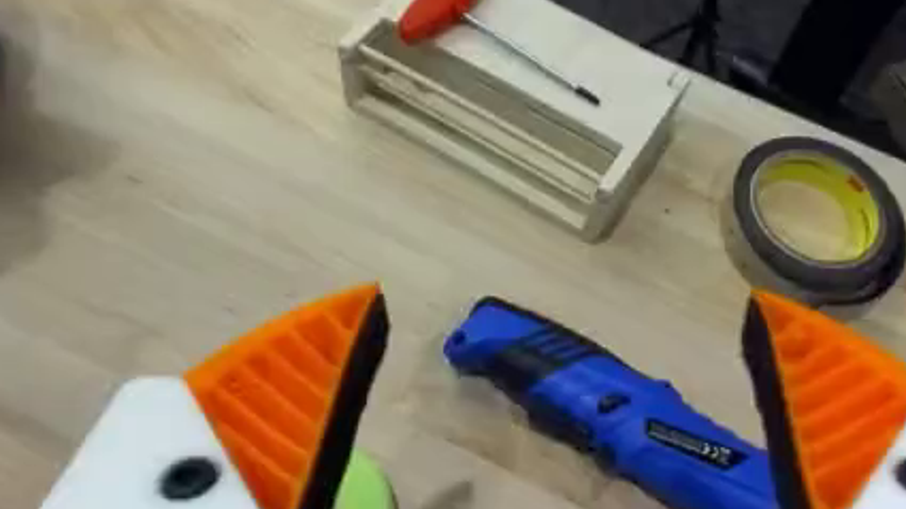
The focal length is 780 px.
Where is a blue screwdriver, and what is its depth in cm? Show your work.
Location: (625, 424)
Opposite edges: (603, 467), (656, 379)
Apparent size = √((656 − 603)² + (467 − 379)²) = 103 px
Physical size ≈ 5.1 cm
Depth = focal length × physical size / apparent size = 780 × 5.1 / 103 = 38.6 cm
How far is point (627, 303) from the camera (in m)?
0.455
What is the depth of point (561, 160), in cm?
45.3
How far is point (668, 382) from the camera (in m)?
0.404
